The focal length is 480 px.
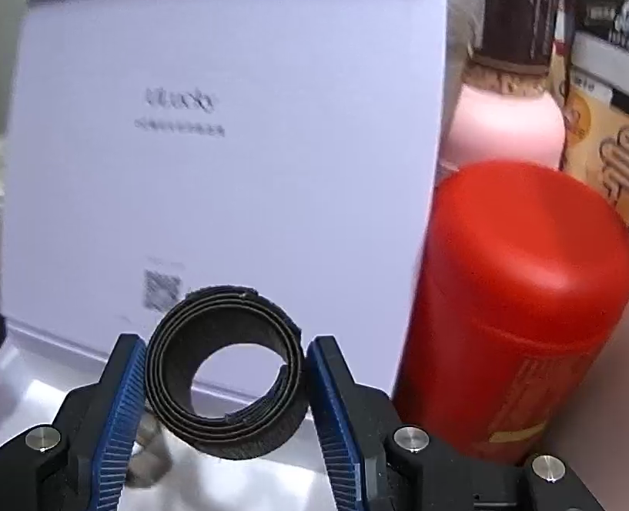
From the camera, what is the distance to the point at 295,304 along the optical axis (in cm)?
20.4

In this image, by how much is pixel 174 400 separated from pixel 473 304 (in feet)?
0.370

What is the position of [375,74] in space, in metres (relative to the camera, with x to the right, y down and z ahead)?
(0.027, -0.073, 0.182)

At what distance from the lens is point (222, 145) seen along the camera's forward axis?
198 millimetres

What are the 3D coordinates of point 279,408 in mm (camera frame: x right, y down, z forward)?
(-7, 36, 108)

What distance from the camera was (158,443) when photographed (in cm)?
21.9

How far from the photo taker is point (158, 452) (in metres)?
0.222

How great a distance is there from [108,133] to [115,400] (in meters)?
0.162

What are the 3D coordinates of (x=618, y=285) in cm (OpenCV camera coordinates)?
(11.8, 1.3, 15.5)

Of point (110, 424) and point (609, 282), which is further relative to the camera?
point (609, 282)

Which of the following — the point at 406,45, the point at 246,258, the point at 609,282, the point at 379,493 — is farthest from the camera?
the point at 246,258

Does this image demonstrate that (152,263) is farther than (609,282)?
Yes

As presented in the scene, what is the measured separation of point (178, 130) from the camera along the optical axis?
7.89 inches

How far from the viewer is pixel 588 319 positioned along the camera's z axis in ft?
0.507

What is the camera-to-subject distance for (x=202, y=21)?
0.191 m

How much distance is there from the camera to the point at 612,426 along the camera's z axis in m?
0.164

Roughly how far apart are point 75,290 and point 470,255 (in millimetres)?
190

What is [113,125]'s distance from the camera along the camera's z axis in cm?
20.6

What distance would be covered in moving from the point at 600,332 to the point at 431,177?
0.093m

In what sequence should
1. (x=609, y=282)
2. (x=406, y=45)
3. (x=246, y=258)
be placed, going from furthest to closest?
(x=246, y=258) > (x=406, y=45) > (x=609, y=282)

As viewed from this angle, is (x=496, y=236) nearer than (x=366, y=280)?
Yes

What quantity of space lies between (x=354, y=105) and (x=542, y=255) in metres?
0.094

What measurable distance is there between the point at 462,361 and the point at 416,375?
0.109ft
